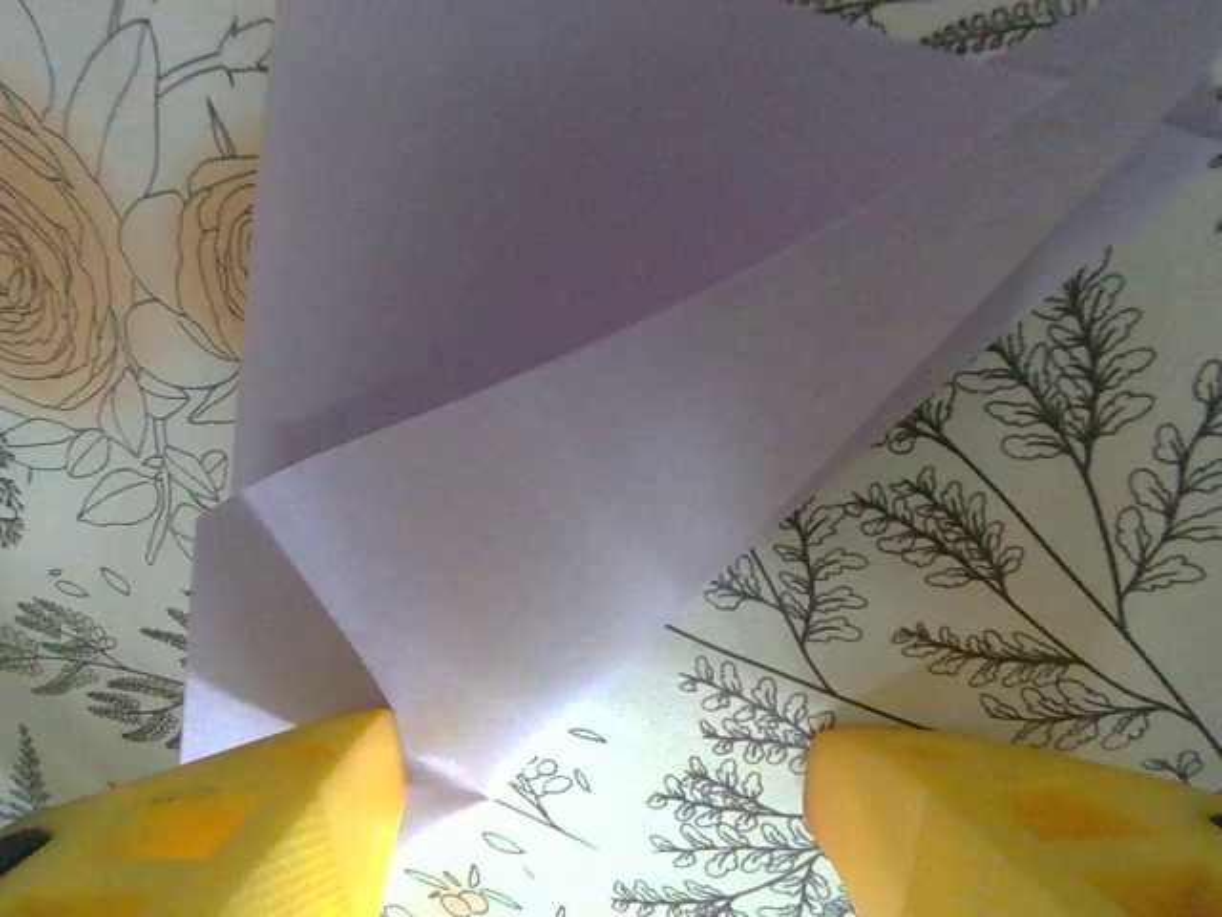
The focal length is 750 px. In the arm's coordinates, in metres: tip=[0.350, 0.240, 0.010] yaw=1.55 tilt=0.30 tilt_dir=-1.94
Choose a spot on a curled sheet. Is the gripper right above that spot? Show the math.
Curled sheet: at (617, 276)
Where the gripper would land: (630, 731)
Error right in the picture ≈ 0.001 m
Error up in the picture ≈ 0.058 m
Picture right, in the arm's axes = (cos(yaw), sin(yaw)) = (cos(1.55), sin(1.55)) = (0.021, 1.000)
Picture up, in the arm's axes = (-sin(yaw), cos(yaw)) = (-1.000, 0.021)
Move = error right · picture right + error up · picture up = 0.001 · (0.021, 1.000) + 0.058 · (-1.000, 0.021) = (-0.058, 0.002) m
New position = tip + move = (0.350, 0.240) + (-0.058, 0.002) = (0.292, 0.242) m
Distance to move = √((-0.058)² + 0.002²) = 0.058 m
Lined up (within 0.02 m)? 0.058 ≥ 0.02, so no
